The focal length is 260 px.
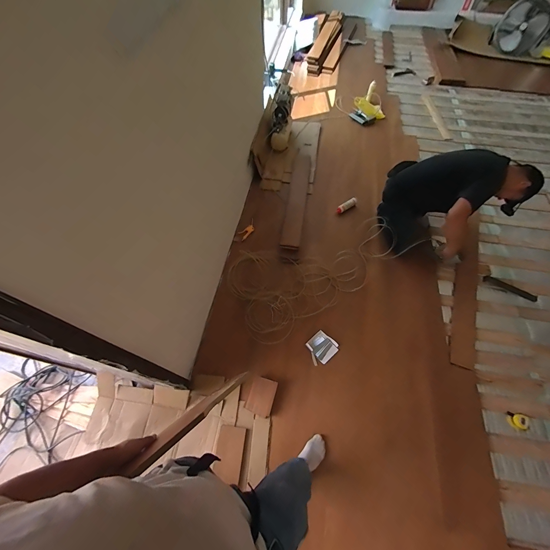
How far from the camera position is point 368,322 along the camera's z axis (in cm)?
160.6

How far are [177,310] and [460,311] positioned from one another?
68.12 inches

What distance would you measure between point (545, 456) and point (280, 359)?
1.32 metres

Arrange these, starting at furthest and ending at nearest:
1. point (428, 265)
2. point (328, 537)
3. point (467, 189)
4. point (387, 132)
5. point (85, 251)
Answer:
point (387, 132) → point (428, 265) → point (467, 189) → point (328, 537) → point (85, 251)

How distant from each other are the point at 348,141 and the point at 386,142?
31.4cm

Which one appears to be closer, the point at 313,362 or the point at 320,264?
the point at 313,362

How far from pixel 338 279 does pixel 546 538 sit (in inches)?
54.47

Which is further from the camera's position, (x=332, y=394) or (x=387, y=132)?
(x=387, y=132)

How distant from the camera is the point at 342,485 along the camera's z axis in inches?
47.59

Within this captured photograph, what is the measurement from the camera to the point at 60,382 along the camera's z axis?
1.37 metres

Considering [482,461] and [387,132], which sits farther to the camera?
[387,132]

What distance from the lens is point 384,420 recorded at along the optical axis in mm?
1326

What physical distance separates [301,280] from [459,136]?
6.308 feet

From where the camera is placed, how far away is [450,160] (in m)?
1.45

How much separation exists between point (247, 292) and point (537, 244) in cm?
199.6

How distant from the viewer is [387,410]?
1348mm

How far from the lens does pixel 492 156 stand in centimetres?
131.8

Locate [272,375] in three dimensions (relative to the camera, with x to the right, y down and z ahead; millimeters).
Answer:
(-11, 563, 1453)

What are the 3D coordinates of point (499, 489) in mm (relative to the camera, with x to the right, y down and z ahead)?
(1016, 967, 1174)

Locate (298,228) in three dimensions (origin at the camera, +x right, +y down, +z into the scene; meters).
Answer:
(0.161, -0.324, 1.809)

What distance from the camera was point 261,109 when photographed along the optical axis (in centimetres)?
204.4

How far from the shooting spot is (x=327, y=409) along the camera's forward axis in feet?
4.46

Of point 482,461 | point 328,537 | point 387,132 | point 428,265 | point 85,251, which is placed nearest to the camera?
point 85,251
